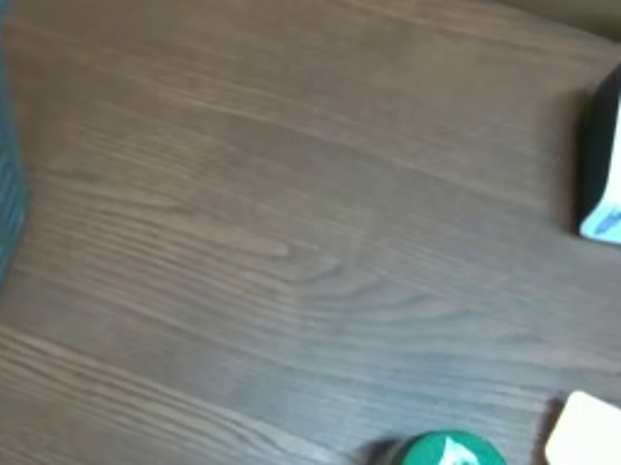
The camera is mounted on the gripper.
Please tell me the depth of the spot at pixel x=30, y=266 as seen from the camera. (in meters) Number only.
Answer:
0.532
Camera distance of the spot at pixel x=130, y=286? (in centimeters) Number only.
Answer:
53.7
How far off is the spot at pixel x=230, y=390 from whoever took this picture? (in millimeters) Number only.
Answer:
523
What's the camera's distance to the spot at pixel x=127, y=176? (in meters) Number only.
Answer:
0.563
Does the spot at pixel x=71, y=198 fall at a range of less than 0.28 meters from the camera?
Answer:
No
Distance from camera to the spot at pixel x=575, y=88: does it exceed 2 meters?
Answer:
No
